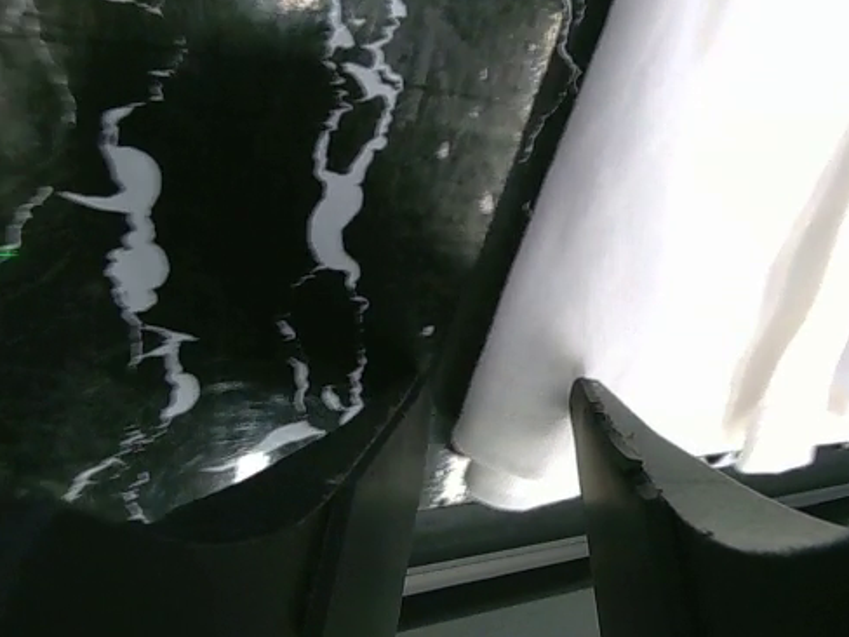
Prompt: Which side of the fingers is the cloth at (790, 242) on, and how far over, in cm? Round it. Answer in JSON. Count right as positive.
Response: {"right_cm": 8}

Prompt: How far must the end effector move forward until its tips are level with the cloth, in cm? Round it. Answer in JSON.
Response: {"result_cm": 5}

